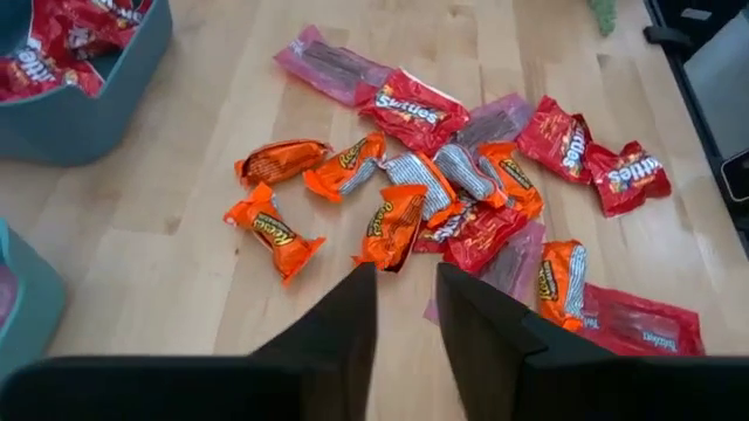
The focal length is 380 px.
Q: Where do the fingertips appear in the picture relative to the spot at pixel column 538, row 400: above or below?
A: Above.
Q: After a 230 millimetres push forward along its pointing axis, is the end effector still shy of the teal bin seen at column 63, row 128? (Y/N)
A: N.
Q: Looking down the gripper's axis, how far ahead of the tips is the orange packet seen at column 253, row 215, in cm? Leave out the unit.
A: 14.8
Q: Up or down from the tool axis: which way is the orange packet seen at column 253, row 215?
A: down
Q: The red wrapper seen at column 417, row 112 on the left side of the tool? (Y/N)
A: N.
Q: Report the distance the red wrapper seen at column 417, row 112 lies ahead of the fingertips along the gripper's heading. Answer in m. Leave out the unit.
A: 0.249
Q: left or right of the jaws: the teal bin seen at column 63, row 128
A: left
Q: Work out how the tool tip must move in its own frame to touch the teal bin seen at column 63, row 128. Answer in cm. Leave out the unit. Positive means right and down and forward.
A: [-21.5, -2.5, 15.1]
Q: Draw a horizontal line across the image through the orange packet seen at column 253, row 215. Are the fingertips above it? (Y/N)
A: N.
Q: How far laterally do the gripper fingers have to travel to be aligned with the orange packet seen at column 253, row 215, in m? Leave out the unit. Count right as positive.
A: -0.096
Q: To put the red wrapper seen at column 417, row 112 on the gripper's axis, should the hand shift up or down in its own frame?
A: up
